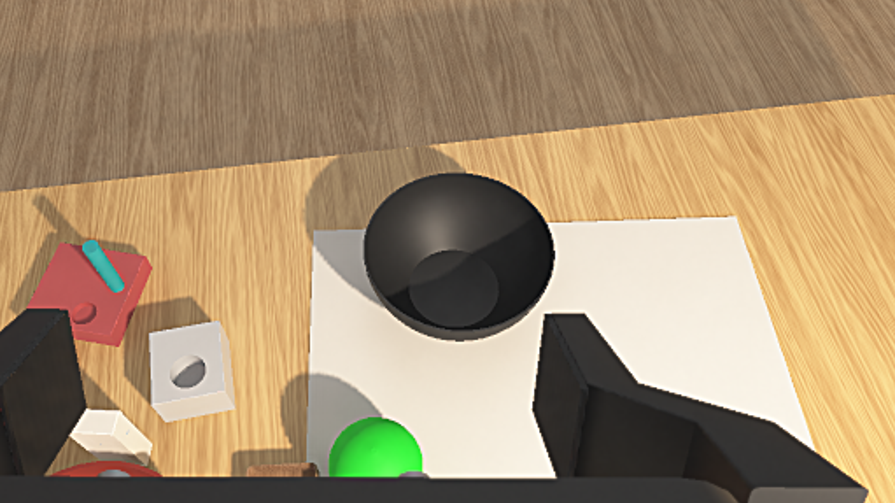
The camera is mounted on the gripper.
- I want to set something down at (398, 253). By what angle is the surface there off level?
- 49 degrees.
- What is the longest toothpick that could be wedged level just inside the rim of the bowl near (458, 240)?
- 6 inches.
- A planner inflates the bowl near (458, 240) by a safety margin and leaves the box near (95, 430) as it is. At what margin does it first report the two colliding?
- 8 inches.
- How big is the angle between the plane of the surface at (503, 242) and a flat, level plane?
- 50 degrees.
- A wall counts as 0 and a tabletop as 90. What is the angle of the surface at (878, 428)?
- 90 degrees.
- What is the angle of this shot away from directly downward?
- 34 degrees.
